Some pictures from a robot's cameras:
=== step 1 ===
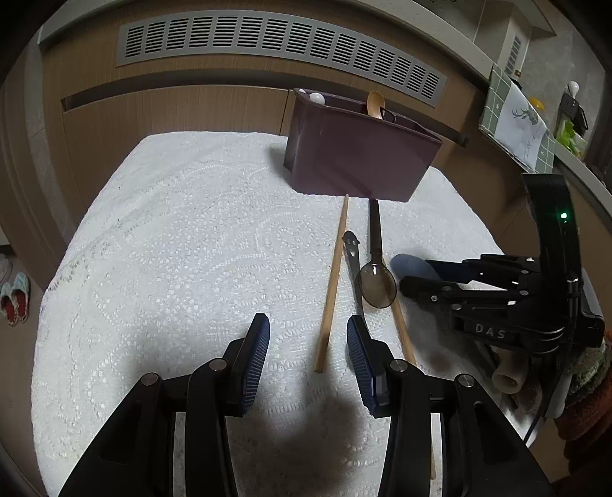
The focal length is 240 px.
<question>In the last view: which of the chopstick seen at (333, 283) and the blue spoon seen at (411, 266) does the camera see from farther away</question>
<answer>The blue spoon</answer>
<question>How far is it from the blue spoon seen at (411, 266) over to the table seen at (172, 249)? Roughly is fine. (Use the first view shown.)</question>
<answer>Approx. 22cm</answer>
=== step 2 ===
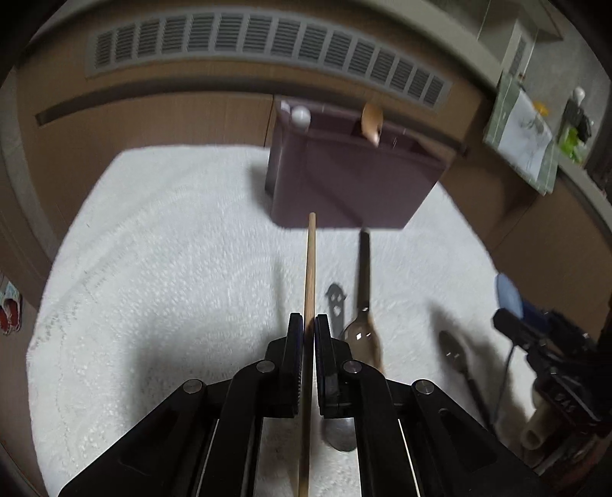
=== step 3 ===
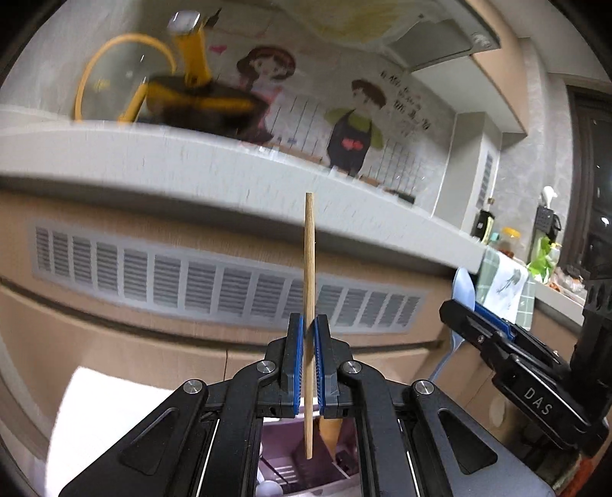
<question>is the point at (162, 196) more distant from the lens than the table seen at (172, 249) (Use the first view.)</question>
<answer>Yep</answer>
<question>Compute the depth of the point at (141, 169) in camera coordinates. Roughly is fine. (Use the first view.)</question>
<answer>Approx. 23cm</answer>
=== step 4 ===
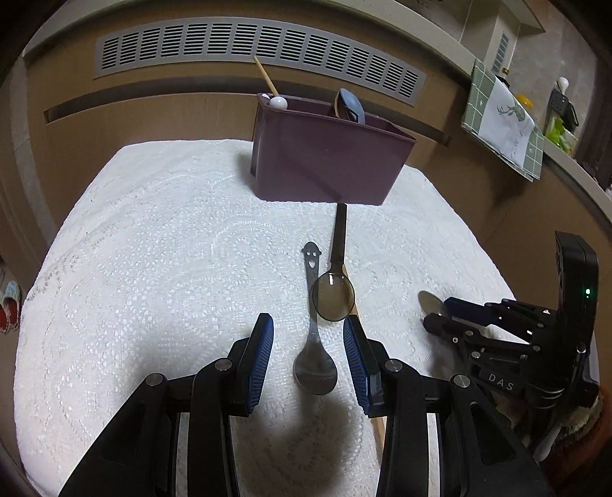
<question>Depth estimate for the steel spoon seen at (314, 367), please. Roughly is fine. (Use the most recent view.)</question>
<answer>Approx. 14cm</answer>
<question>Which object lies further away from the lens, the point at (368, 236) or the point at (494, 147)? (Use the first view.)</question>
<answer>The point at (494, 147)</answer>
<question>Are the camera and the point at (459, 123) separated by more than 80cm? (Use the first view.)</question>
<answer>Nope</answer>
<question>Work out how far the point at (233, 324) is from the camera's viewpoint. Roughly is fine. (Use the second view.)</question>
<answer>Approx. 16cm</answer>
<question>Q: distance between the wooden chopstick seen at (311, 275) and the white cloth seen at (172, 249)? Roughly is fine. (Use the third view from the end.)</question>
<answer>Approx. 13cm</answer>
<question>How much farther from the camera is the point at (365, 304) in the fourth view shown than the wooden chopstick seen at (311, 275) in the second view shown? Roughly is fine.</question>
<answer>5cm</answer>
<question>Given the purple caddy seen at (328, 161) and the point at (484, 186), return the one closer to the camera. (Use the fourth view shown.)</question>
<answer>The purple caddy seen at (328, 161)</answer>
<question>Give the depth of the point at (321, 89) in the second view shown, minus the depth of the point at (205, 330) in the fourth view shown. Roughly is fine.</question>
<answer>14cm</answer>
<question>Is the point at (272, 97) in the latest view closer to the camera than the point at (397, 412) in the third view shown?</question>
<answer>Nope</answer>
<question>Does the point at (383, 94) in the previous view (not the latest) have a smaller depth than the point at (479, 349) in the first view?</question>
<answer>Nope</answer>
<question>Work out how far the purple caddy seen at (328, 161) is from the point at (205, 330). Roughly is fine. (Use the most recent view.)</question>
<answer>Approx. 20cm</answer>
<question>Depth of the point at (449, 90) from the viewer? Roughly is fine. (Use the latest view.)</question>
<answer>Approx. 33cm</answer>
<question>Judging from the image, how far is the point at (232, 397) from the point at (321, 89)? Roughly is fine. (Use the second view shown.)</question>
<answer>Approx. 37cm</answer>
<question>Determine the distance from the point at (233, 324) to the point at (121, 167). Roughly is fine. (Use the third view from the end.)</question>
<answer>Approx. 28cm</answer>
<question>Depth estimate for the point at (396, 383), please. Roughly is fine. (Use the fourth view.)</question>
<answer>Approx. 7cm</answer>
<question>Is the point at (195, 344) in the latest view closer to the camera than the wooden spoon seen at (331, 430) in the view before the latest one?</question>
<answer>Yep</answer>
